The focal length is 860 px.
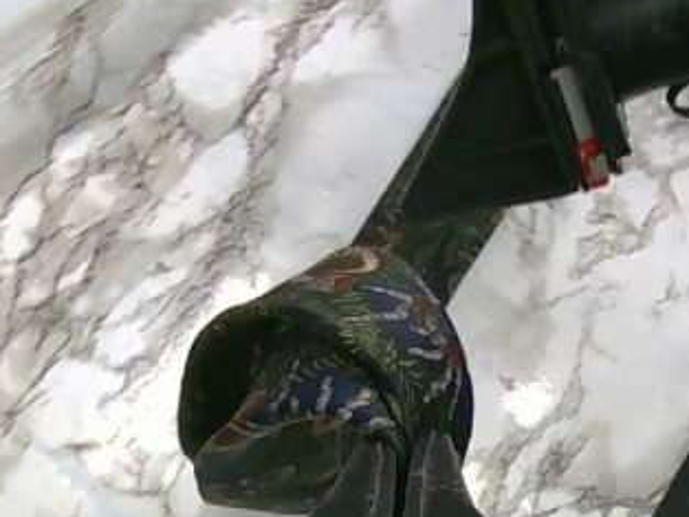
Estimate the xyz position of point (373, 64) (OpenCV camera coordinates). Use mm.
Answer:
(18, -109, 503)

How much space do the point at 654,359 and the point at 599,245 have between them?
7.5 cm

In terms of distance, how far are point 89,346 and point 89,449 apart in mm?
46

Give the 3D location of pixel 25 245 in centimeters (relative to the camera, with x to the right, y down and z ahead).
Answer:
(-14.1, -0.5, 40.5)

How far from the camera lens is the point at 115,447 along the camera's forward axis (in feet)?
1.25

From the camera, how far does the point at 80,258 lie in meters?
0.41

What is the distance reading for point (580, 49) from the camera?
0.985ft

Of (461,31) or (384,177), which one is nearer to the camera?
(384,177)

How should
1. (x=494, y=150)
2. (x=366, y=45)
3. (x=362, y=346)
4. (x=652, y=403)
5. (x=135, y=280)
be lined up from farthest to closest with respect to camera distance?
(x=366, y=45) > (x=652, y=403) > (x=135, y=280) > (x=494, y=150) > (x=362, y=346)

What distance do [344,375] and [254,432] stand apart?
0.02 metres

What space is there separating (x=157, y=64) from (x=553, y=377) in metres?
0.26

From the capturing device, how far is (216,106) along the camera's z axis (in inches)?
18.21

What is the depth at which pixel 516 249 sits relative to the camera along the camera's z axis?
0.48 metres

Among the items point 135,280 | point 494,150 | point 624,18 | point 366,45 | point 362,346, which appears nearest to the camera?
point 362,346

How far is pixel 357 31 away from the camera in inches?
20.04

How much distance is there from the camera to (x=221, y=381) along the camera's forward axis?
0.17m

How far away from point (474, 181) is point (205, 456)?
0.22m

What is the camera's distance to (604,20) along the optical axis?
0.996 ft

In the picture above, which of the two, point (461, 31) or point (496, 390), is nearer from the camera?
point (496, 390)

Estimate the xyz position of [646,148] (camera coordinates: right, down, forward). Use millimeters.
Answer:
(194, -71, 543)

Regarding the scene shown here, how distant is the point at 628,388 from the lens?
46.9cm

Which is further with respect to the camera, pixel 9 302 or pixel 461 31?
pixel 461 31

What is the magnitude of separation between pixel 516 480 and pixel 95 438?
203 millimetres
